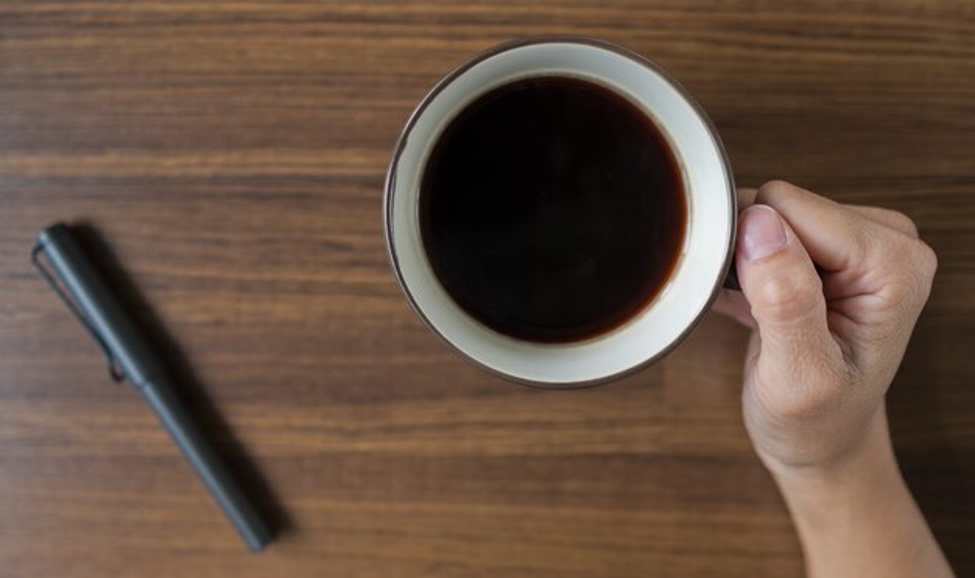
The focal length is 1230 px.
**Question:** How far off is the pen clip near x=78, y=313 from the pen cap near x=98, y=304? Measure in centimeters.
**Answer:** I'd say 1.2 centimeters.

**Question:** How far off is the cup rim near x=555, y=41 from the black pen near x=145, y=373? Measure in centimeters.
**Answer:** I'd say 17.2 centimeters.

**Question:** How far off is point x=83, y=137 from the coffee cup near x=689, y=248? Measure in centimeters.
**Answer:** I'd say 19.9 centimeters.

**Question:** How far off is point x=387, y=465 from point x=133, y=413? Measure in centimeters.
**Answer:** I'd say 8.6 centimeters.

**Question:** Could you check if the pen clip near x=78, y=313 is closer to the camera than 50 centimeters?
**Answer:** yes

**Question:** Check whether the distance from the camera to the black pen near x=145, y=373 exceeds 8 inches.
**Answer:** yes

